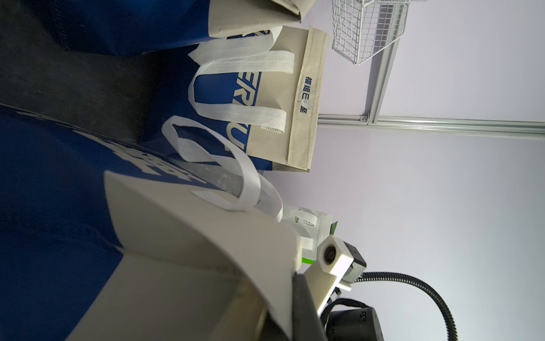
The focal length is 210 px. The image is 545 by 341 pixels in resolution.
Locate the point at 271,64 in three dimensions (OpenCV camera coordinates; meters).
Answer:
(0.000, -0.133, 0.283)

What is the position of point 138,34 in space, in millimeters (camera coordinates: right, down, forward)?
(-124, -119, 204)

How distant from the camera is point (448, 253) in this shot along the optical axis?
0.633 metres

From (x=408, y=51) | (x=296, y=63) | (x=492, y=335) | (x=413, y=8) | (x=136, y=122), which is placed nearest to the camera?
(x=296, y=63)

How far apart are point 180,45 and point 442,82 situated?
0.708 m

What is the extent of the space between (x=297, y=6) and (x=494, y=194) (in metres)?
0.874

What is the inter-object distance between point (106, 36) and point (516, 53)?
783mm

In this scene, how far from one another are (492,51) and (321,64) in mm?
497

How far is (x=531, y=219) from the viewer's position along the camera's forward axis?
0.593m

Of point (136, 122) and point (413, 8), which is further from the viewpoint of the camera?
point (413, 8)

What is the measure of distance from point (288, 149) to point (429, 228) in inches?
26.06

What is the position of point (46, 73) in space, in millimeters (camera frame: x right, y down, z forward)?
(-229, -92, 229)

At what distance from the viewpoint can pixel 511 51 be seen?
456mm

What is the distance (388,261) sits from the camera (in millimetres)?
676

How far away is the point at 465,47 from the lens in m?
0.477

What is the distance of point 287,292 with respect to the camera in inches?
3.13

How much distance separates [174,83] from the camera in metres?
0.295

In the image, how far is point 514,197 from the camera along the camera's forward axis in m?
0.619

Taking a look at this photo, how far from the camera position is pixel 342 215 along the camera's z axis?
2.481 feet

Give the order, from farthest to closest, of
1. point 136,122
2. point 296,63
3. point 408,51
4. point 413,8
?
1. point 408,51
2. point 413,8
3. point 136,122
4. point 296,63

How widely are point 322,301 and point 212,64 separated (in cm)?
29.6

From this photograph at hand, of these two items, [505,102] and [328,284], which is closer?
[328,284]

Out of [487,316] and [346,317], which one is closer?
[346,317]
